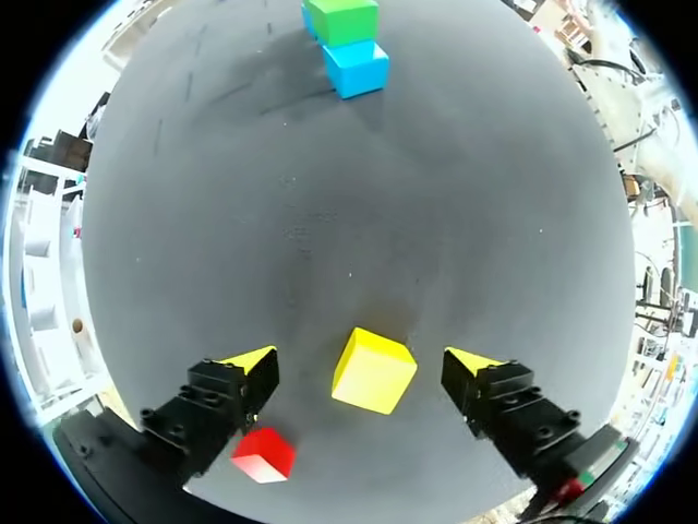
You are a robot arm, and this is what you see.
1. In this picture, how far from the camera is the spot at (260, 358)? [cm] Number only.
8.5
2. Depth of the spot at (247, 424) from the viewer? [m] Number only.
0.061
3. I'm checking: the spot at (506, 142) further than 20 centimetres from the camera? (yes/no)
No
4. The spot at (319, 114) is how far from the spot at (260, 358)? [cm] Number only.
13.9
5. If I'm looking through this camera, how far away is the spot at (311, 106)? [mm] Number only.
118
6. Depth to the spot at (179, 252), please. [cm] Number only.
11.8
